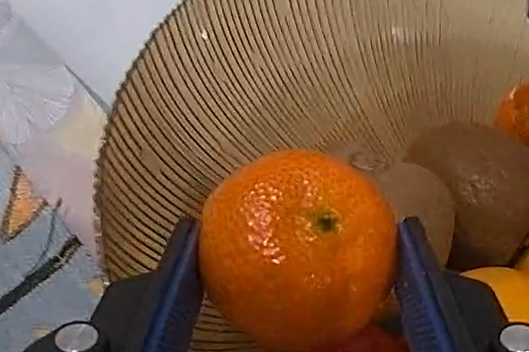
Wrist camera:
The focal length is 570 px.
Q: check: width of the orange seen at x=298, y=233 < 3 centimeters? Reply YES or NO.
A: NO
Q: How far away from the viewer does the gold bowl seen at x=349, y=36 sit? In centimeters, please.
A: Estimated at 24.8 centimeters.
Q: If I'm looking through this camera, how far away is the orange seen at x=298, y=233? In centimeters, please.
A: About 10.3 centimeters.
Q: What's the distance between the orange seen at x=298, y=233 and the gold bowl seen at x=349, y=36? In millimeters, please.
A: 155 millimeters or so.
